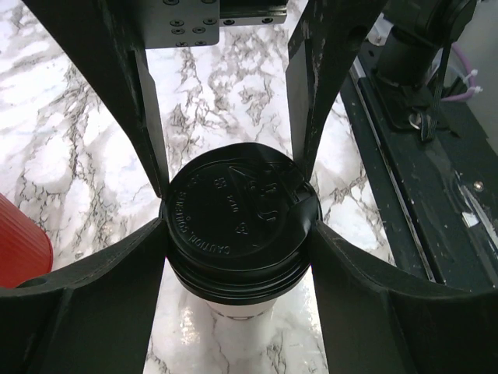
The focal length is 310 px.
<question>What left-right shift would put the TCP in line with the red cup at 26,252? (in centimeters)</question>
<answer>left 16.1 centimeters</answer>
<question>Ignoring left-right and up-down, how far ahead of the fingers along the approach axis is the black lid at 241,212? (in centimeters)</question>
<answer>0.6 centimeters</answer>
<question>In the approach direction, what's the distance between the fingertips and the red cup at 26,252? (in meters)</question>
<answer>0.028 meters</answer>
